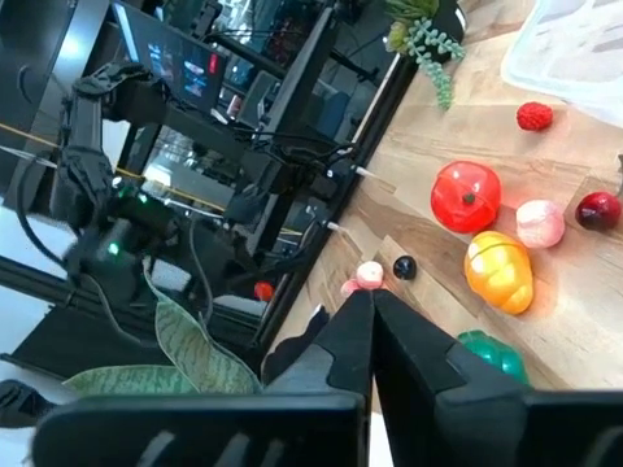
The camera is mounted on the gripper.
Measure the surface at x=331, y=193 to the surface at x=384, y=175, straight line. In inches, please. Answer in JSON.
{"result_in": 5.5}

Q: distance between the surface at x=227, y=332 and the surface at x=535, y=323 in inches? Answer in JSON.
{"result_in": 27.0}

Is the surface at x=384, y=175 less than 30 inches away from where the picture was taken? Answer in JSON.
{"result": true}

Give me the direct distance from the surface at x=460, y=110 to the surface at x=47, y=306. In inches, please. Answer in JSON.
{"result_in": 143.3}

